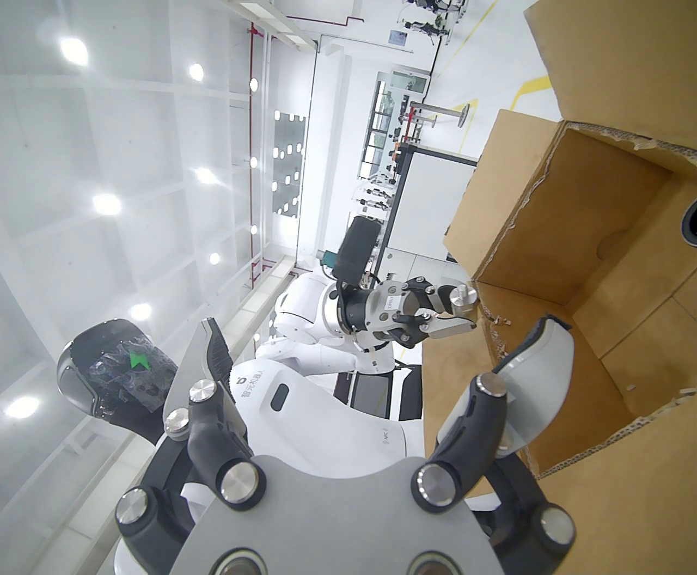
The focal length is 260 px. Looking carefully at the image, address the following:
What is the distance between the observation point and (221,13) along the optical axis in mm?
3508

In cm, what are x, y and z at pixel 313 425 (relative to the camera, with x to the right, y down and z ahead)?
(-5.4, 24.4, 48.8)

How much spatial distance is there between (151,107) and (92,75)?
2.362 feet

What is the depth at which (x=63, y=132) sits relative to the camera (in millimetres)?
2520

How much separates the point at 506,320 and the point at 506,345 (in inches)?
1.76

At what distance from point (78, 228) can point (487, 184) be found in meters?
4.199

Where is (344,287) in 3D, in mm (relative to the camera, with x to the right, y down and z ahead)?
(2, -3, 348)

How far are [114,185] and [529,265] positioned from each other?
172.41 inches

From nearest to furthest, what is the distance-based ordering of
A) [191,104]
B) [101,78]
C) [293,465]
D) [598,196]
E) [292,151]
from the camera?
[598,196] < [293,465] < [101,78] < [191,104] < [292,151]

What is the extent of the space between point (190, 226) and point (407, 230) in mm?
4402

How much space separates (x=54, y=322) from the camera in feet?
9.512

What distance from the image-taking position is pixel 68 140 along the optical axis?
8.483ft

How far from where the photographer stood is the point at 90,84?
8.439 feet

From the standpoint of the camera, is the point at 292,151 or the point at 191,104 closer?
the point at 191,104

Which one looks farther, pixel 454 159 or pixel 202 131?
pixel 202 131

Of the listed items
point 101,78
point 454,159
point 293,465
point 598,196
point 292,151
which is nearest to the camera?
point 598,196

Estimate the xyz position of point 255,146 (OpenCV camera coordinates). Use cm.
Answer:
(-169.4, -280.8, 498.5)

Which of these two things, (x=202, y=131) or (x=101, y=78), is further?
(x=202, y=131)

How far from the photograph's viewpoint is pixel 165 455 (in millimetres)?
80

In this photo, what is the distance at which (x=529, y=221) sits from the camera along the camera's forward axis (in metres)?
0.342

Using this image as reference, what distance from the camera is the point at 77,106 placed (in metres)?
2.553

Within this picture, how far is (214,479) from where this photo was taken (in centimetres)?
6.7

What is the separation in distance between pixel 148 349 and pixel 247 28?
5828mm
